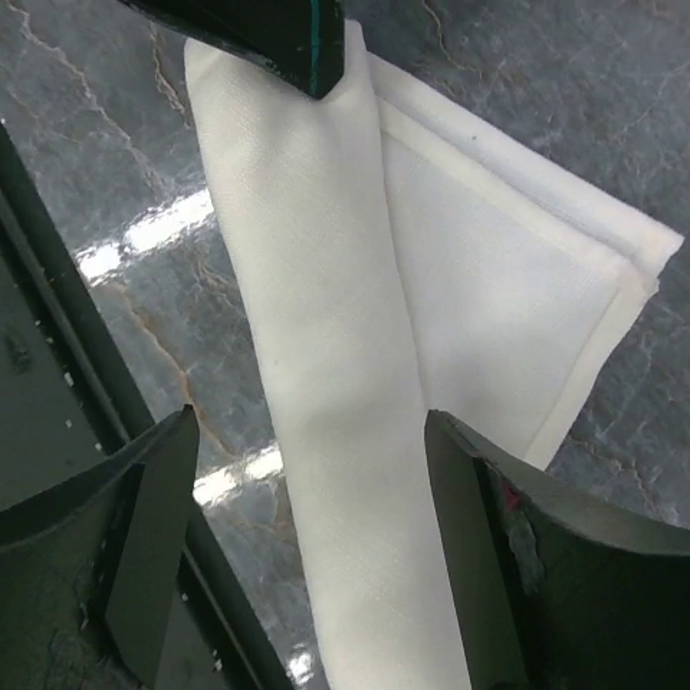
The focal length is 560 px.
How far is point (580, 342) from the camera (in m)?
0.205
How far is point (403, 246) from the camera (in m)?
0.207
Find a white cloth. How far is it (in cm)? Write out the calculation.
Pixel: (424, 266)
Opposite edges: (263, 381), (656, 286)
Size in the image = √((656 - 263)² + (381 - 286)²) = 404 px
Physical size ≈ 14.4 cm
Depth = focal length · physical size / size in the image = 560 · 14.4 / 404 = 20.0 cm
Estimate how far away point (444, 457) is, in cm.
12.9
